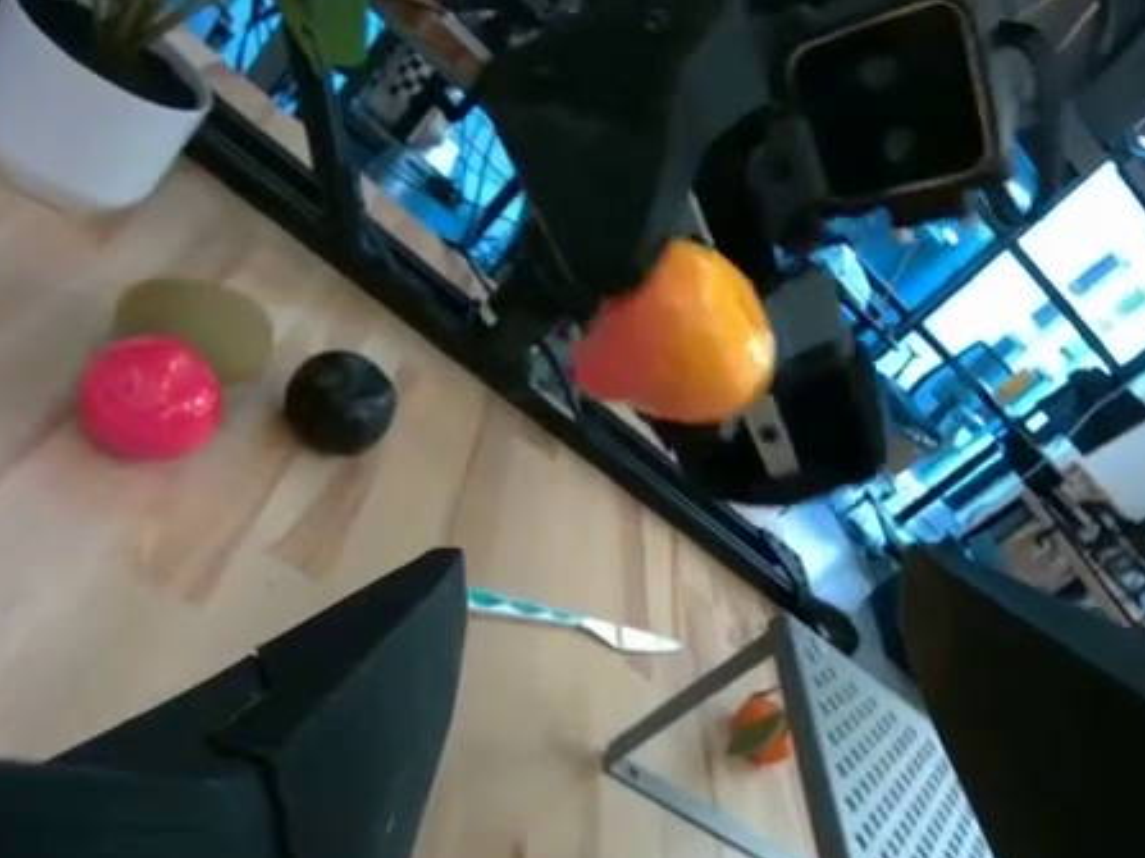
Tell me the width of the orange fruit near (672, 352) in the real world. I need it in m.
Looks like 0.028m.
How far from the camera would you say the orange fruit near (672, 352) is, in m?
I'd estimate 0.132m.
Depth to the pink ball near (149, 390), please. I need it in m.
0.349m.
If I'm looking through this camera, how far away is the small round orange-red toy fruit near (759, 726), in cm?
Approximately 55.2cm.
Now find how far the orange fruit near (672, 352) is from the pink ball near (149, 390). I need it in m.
It comes to 0.300m.
